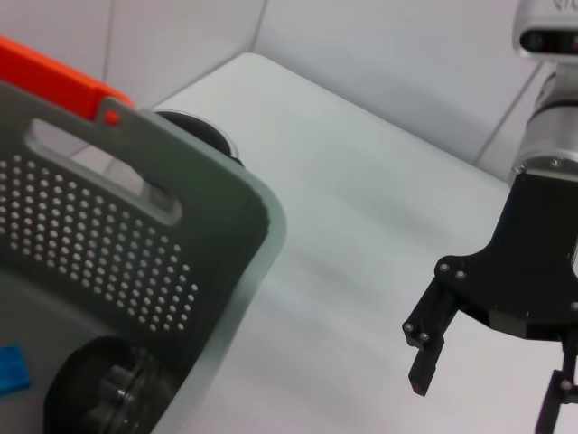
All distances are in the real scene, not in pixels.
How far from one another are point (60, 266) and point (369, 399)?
26.7cm

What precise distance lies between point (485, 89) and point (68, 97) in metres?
0.610

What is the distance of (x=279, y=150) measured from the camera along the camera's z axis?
68.7cm

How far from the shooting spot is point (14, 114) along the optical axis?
34.1 centimetres

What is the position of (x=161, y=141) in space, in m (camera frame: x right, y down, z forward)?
(-0.070, -0.045, 0.315)

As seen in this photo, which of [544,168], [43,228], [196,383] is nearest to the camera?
[196,383]

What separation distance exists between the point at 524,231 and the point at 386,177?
41.0 cm

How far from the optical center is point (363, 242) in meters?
0.608

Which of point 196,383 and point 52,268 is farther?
point 52,268

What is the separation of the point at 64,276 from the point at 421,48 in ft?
1.903

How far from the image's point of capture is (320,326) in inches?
19.66

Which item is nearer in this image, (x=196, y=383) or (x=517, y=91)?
(x=196, y=383)

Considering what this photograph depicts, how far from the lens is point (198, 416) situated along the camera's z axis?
15.82 inches

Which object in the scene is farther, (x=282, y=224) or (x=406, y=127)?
(x=406, y=127)

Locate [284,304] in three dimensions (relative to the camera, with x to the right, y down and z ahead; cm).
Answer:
(0.2, 7.7, 50.6)

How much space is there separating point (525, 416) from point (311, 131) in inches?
16.69

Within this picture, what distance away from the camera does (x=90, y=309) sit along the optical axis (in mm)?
419

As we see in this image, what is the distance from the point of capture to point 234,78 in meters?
0.783

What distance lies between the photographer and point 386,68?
807 mm

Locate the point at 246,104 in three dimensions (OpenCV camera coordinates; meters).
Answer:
(-0.050, -0.156, 0.742)

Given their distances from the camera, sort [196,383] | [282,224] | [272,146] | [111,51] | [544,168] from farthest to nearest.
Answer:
[272,146]
[111,51]
[544,168]
[282,224]
[196,383]

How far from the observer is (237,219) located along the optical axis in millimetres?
314

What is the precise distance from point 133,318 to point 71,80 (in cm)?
17.5
